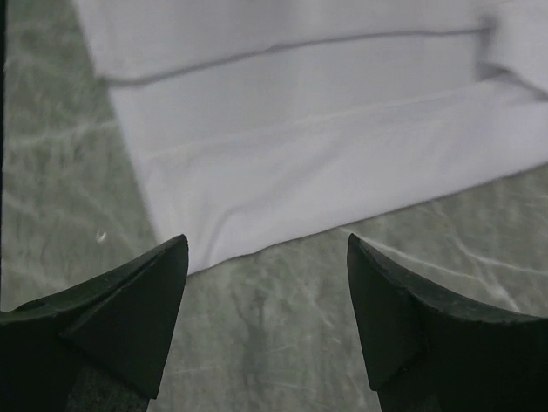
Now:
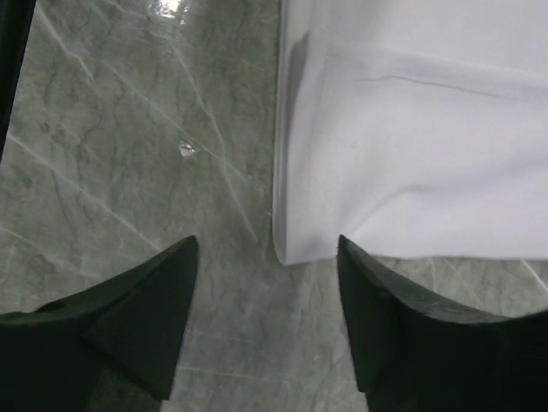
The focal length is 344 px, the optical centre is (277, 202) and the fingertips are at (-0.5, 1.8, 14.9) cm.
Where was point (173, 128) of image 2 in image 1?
[90, 228]
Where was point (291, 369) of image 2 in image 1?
[218, 356]
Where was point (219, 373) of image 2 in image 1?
[169, 373]
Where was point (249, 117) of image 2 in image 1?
[130, 207]
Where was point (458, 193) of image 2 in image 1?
[269, 203]
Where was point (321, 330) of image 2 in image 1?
[226, 320]
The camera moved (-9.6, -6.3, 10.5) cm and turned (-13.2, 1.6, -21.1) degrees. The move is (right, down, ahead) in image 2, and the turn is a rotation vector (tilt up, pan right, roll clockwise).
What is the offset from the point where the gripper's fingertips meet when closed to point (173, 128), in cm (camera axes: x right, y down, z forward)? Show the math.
In image 1: (90, 228)
Lens distortion: small
Without the rotation = (90, 228) rotated by (13.2, -1.6, 21.1) degrees = (89, 75)
Disparity in x = 89 − 173 = -84 px
Pixels from centre = 89 − 277 = -188 px
Depth = (focal length × move right − pixels from centre × move ahead) ÷ disparity = (344 × (-9.6) − (-188) × 10.5) ÷ (-84) = (-3302.4 − (-1974)) ÷ (-84) = -1328.4 ÷ (-84) = 15.8 cm
Right of the camera = (x − centre x) × depth ÷ focal length = (173 − 277) × 15.8 ÷ 344 = -4.8 cm
Down from the camera = (y − centre y) × depth ÷ focal length = (128 − 202) × 15.8 ÷ 344 = -3.4 cm
From the fingertips = (right, down, depth) − fingertips = (-4.8, -3.4, 15.8) − (-0.5, 1.8, 14.9) = (-4.3, -5.2, 0.9) cm
Between the fingers? no
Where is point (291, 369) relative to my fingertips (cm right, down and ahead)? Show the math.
In image 1: (218, 356)
Lens distortion: small
Without the rotation = (218, 356) rotated by (13.2, -1.6, 21.1) degrees = (177, 240)
Disparity in y = 240 − 369 = -129 px
Pixels from centre = 240 − 202 = 38 px
Depth = (focal length × move down − pixels from centre × move ahead) ÷ disparity = (344 × (-6.3) − 38 × 10.5) ÷ (-129) = (-2167.2 − 399) ÷ (-129) = -2566.2 ÷ (-129) = 19.9 cm
Right of the camera = (x − centre x) × depth ÷ focal length = (291 − 277) × 19.9 ÷ 344 = 0.8 cm
Down from the camera = (y − centre y) × depth ÷ focal length = (369 − 202) × 19.9 ÷ 344 = 9.7 cm
From the fingertips = (right, down, depth) − fingertips = (0.8, 9.7, 19.9) − (-0.5, 1.8, 14.9) = (1.3, 7.9, 5.0) cm
Between the fingers? no
